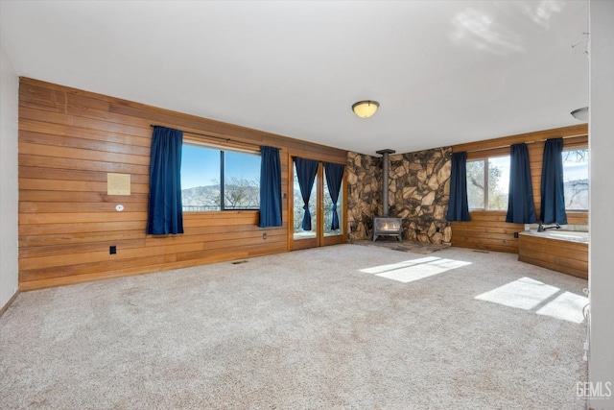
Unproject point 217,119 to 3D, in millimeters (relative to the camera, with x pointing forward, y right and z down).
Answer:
(4289, -1547, -1473)

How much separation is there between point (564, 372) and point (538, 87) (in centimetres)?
319

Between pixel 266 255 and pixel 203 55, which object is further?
pixel 266 255

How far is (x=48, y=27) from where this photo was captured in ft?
6.83

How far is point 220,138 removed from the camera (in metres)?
4.42

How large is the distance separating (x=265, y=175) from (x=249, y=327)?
3.32 m

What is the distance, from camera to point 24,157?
288 cm

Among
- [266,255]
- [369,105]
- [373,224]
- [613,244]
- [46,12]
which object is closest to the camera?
[613,244]

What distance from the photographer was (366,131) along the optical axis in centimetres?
495

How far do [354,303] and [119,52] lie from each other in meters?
3.39

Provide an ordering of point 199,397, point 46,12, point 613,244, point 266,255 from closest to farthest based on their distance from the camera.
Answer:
point 613,244 < point 199,397 < point 46,12 < point 266,255

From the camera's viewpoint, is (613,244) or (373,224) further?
(373,224)

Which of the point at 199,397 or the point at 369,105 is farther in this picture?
the point at 369,105

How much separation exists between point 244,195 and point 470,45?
13.0 ft

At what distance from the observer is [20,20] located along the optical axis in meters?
2.01

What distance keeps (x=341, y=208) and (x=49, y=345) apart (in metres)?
5.60

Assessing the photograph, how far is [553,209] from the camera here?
4699mm

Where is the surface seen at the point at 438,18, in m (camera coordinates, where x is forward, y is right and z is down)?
(1.93, 1.02, -1.44)

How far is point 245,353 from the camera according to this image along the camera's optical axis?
1683 mm

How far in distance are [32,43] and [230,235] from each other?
3.26 m

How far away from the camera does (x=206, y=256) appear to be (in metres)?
4.26

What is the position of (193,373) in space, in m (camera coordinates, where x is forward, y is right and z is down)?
(1.48, -0.68, 1.00)

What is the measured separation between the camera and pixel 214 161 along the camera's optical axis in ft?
14.7
